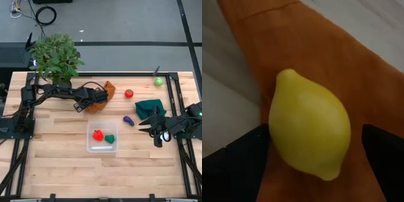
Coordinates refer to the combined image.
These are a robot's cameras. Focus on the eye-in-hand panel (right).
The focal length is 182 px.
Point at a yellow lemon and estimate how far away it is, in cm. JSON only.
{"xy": [309, 123], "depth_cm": 8.6}
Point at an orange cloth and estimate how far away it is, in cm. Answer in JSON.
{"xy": [388, 95], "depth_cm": 11.1}
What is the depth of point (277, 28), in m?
0.098
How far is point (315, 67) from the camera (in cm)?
10.9
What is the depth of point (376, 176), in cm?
9.1
